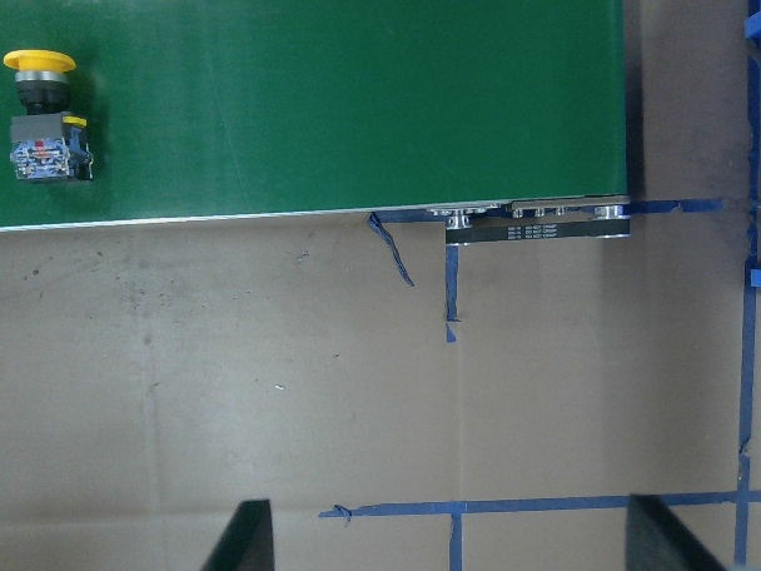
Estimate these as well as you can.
Looking at this wrist-camera photo, should the end effector go up or down to be pointed right at the yellow cap near (20, 59)?
[A] down [B] up
B
How far must I translate sideways so my jaws align with the yellow cap near (20, 59)?
[A] 25.3 cm to the right [B] 25.3 cm to the left
B
would 52 cm of forward travel leave the gripper short of the yellow cap near (20, 59)
[A] No [B] Yes
A
